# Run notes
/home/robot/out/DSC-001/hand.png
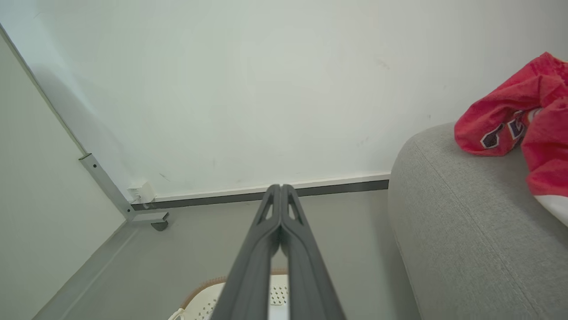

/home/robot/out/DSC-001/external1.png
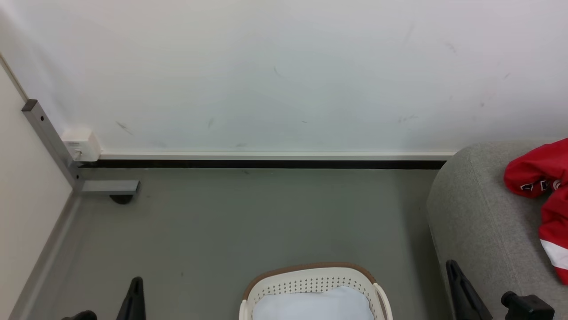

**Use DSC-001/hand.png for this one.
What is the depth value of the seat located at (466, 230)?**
0.251 m.

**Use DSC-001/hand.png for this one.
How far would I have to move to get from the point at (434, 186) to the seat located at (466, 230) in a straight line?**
0.092 m.

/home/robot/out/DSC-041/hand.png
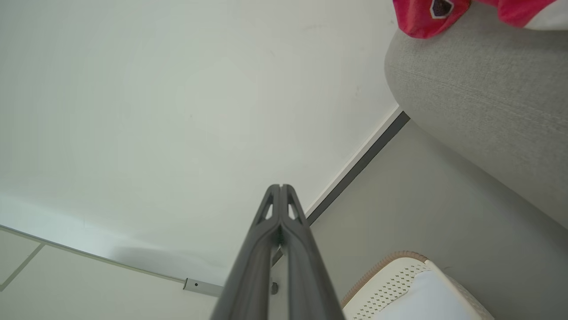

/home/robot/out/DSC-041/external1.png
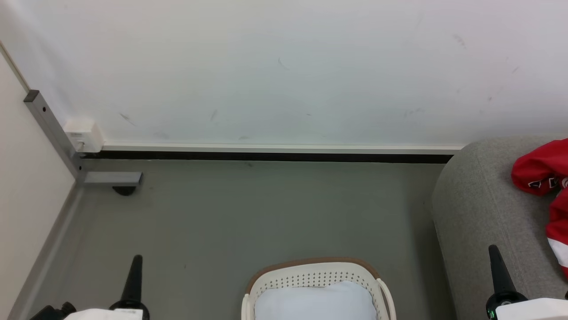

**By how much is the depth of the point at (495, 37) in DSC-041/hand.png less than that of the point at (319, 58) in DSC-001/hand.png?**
0.404 m.

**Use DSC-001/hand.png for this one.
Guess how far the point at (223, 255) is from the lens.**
0.729 m.

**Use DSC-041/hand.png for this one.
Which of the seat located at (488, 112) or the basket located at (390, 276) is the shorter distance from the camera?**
The seat.

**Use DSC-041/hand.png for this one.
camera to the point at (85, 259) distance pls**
0.778 m.

